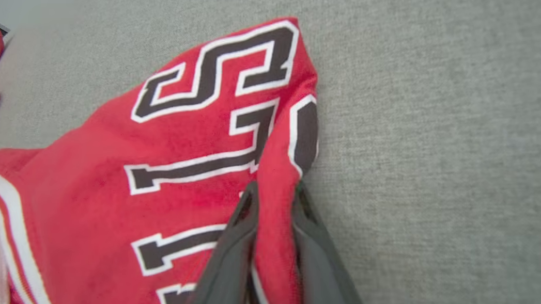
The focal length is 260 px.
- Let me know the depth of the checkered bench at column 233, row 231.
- I can't spot any checkered bench.
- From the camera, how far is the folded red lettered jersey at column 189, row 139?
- 92 millimetres.
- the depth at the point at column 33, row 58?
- Roughly 272 millimetres from the viewpoint.
